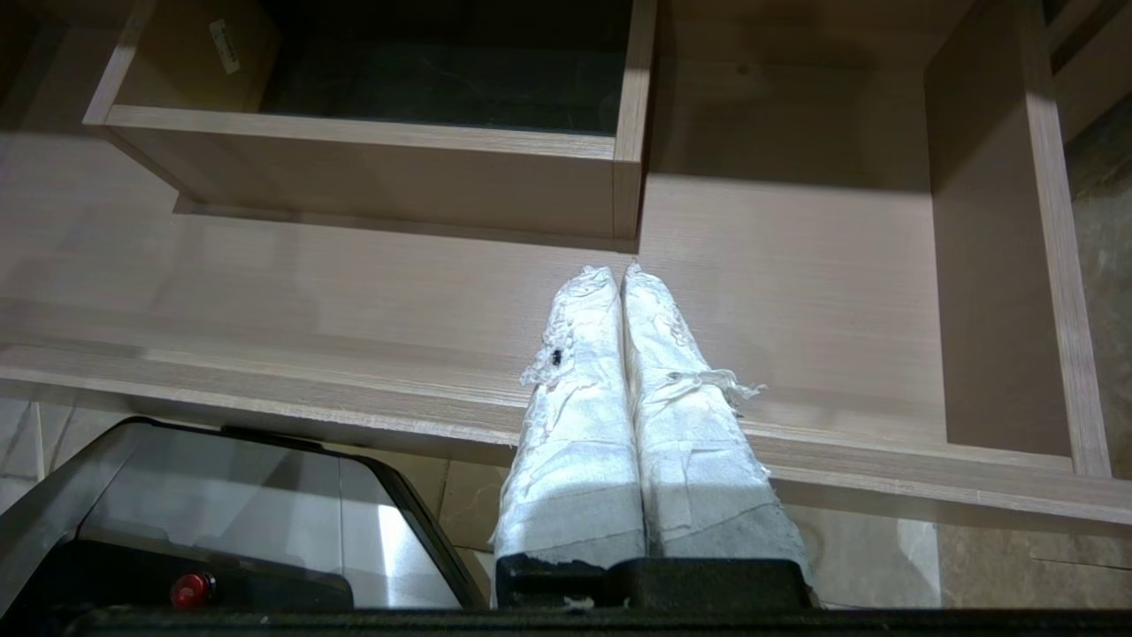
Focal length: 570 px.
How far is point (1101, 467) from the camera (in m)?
0.29
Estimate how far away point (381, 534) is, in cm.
44.0
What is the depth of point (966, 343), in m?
0.40
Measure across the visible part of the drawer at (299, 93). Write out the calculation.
True size ≈ 41.9 cm
Edge pixels: (103, 79), (643, 120)
Size in pixels = √((643 − 103)² + (120 − 79)²) = 542 px
